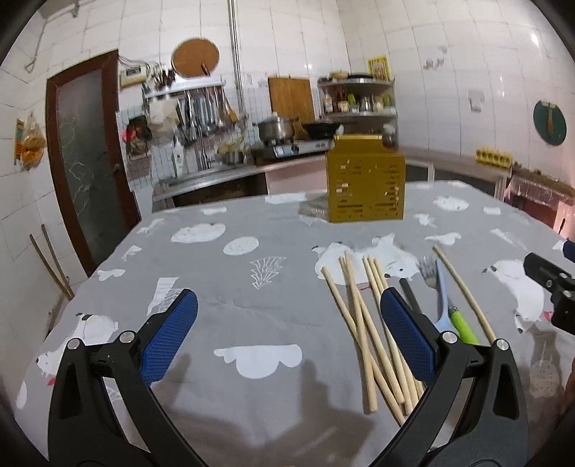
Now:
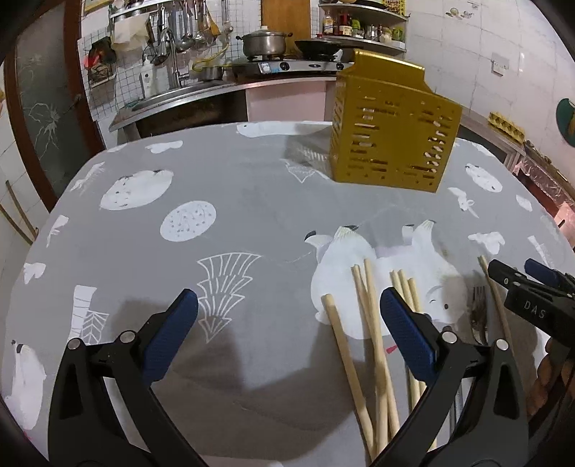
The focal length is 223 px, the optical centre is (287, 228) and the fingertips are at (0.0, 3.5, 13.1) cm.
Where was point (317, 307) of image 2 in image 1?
[318, 273]
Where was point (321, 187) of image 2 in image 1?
[321, 226]
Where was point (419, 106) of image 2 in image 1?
[375, 165]
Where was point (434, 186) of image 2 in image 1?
[400, 214]
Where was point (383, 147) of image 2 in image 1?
[357, 196]
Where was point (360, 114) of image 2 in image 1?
[338, 178]
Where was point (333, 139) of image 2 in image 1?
[328, 199]
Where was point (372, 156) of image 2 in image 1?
[351, 203]
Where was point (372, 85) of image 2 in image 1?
[343, 158]
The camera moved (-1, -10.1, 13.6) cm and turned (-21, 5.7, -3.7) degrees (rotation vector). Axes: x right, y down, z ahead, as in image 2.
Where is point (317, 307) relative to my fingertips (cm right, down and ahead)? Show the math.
Same point in image 1: (318, 273)
Lens distortion: small
Without the rotation = (318, 273) rotated by (21, -5.7, 3.7) degrees = (295, 191)
Disparity in y = 191 - 307 = -116 px
Pixels from centre = 191 - 228 = -37 px
Depth = (focal length * move down - pixels from centre * move ahead) / disparity = (223 * (-10.1) - (-37) * 13.6) / (-116) = (-2252.3 - (-503.2)) / (-116) = -1749.1 / (-116) = 15.1 cm
Right of the camera: about 2.1 cm
Down from the camera: about 5.6 cm
Offset = (right, down, depth) - fingertips = (2.1, 5.6, 15.1) - (0.0, 3.5, 13.1) = (2.1, 2.1, 2.0) cm
Is that point where the fingertips would close? no
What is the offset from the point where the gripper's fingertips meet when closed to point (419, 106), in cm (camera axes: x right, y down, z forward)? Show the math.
Same point in image 1: (375, 165)
Lens distortion: too large to triangulate
Depth: about 18.2 cm
Right of the camera: about 14.3 cm
Down from the camera: about -13.2 cm
Offset = (right, down, depth) - fingertips = (14.3, -13.2, 18.2) - (0.0, 3.5, 13.1) = (14.3, -16.7, 5.1) cm
Is that point where the fingertips would close? no
